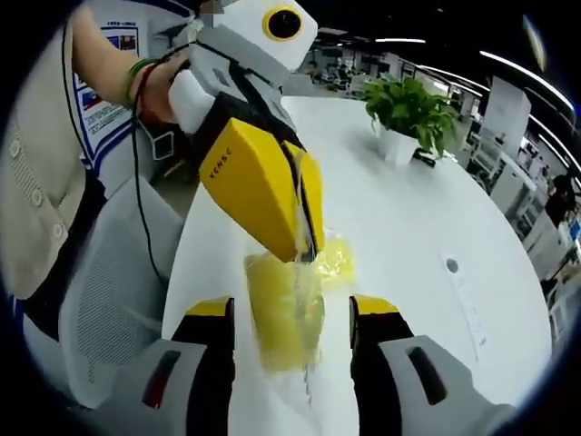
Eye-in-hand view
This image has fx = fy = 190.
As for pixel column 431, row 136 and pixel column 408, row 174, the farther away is pixel column 408, row 174.
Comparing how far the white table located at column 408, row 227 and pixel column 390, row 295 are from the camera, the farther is the white table located at column 408, row 227.
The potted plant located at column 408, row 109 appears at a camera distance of 44.4 cm.
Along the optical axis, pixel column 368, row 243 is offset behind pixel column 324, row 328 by 11.8 cm.
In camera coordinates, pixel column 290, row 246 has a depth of 6.0 cm.
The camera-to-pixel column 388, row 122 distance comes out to 52.5 cm.
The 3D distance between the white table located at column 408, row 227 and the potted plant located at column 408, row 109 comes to 36.7 cm.
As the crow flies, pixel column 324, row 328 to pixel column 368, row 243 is 19.6 cm.
